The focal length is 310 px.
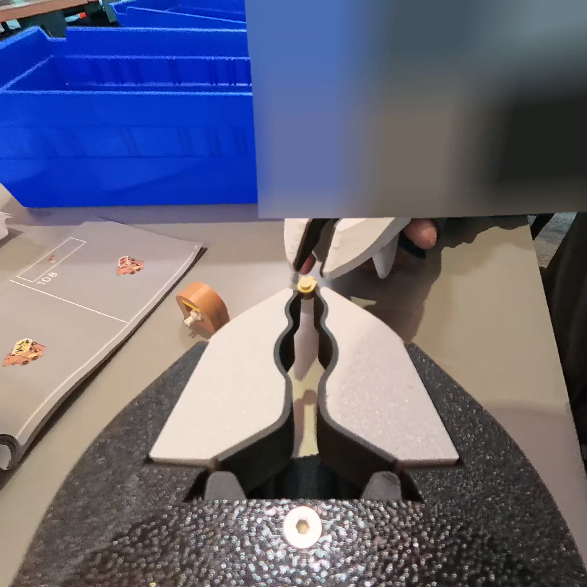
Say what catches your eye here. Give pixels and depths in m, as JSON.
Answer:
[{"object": "open grey instruction booklet", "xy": [59, 327], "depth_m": 0.224}, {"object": "grey table", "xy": [477, 347], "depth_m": 0.214}, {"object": "yellow insert", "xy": [188, 304], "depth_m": 0.213}]

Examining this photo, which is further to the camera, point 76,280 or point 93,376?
point 76,280

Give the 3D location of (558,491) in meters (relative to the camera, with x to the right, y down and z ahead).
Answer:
(0.143, 0.107, 0.152)

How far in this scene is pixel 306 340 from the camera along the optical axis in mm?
220

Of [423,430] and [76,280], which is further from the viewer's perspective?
[76,280]

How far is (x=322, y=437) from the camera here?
72 millimetres

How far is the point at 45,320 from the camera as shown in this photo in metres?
0.229

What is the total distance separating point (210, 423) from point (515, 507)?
0.203 feet

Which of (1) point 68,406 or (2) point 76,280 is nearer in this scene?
(1) point 68,406

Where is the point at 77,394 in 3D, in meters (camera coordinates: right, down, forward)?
(-0.134, 0.064, 0.195)

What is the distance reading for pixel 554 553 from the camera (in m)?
0.044

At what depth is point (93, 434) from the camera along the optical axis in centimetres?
17.8

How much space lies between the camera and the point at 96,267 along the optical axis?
26.8 cm

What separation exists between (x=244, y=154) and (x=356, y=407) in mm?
272

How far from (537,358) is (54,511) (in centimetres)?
26.4

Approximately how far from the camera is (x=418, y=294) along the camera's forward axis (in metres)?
0.249

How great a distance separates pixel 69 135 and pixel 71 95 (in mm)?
37

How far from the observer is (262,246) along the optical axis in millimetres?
291
